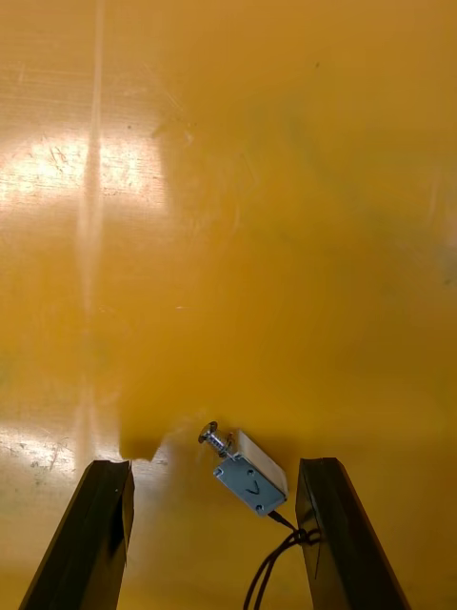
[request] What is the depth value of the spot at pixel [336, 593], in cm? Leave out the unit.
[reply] 6.9
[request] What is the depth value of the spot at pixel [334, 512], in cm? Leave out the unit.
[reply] 8.1
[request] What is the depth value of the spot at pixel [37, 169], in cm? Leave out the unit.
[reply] 9.6
